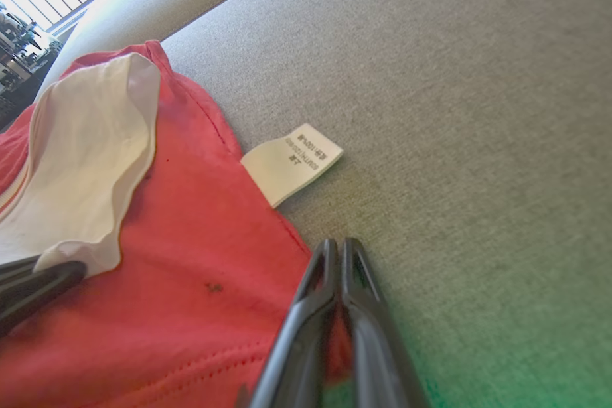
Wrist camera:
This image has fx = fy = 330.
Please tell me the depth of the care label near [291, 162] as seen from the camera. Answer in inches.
About 4.7 in
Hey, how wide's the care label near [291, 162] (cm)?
About 3.0 cm
